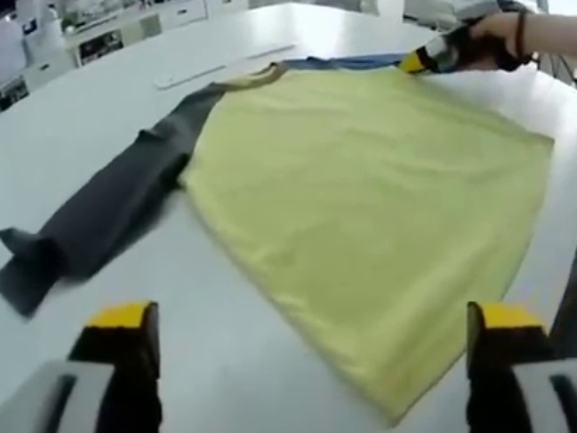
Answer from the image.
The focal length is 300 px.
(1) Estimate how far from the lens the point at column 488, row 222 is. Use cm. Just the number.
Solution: 20.2
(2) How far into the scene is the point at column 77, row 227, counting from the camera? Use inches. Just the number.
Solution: 8.8
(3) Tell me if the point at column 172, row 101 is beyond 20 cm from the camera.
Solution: yes
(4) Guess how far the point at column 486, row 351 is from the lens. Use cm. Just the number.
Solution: 7.0
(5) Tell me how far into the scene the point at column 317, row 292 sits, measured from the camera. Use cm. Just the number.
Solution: 18.4
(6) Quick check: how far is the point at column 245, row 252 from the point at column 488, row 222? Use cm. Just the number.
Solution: 19.5
